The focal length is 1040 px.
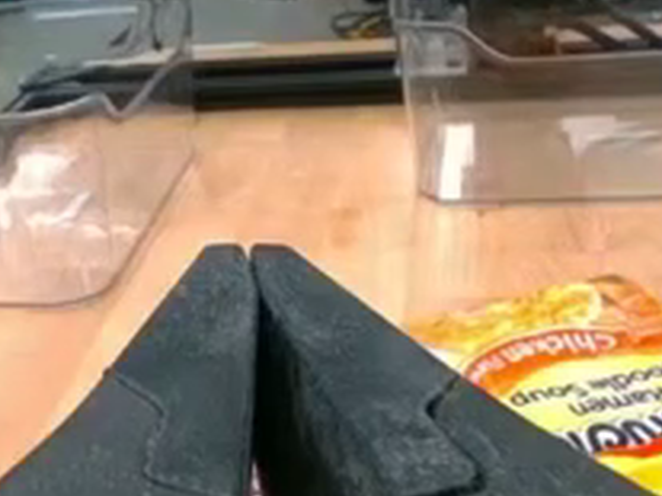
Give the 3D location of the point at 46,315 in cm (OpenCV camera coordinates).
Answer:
(-14.2, 3.4, 50.7)

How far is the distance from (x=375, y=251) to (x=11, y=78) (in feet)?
1.307

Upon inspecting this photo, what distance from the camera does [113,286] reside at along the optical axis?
0.528m

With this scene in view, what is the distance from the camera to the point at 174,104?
0.656 meters

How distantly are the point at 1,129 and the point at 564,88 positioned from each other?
0.947 ft

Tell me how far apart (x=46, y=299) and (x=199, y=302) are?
44.6 centimetres

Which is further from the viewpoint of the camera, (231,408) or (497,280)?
(497,280)

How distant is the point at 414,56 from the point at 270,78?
0.793 feet

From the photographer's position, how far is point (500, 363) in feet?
1.272

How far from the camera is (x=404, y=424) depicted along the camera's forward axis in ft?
0.234

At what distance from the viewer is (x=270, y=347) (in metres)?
0.088

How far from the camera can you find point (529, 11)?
2.006ft

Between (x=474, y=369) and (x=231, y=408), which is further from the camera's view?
(x=474, y=369)

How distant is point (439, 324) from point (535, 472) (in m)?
0.352

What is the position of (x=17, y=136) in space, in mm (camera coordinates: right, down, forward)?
(-151, -53, 484)

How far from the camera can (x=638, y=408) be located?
367 mm

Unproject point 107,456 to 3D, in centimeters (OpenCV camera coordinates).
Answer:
(-1.4, 1.3, 6.4)

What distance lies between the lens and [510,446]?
6.9cm

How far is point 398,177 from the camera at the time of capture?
63.1 centimetres

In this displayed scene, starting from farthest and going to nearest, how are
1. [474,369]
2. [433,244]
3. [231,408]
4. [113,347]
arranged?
[433,244] > [113,347] > [474,369] > [231,408]

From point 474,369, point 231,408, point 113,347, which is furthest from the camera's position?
point 113,347

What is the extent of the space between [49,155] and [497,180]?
24.3cm
